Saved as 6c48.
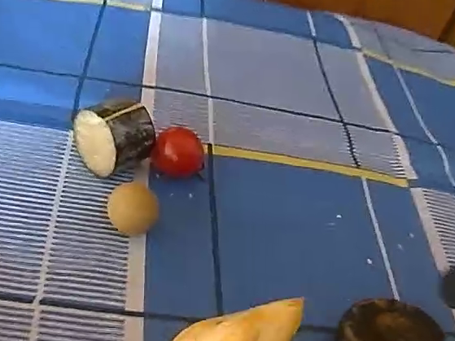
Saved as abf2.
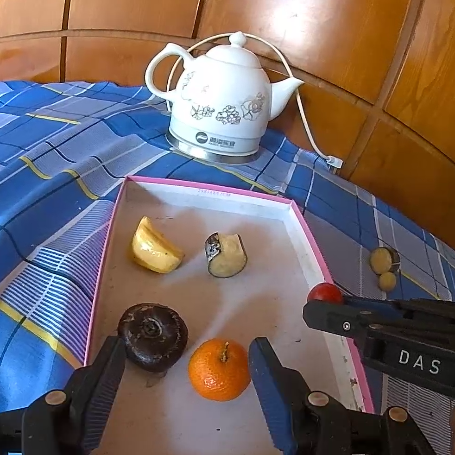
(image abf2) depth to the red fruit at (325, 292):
6.9 in
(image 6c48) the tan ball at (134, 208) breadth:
0.9 in
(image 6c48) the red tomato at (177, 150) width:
1.1 in
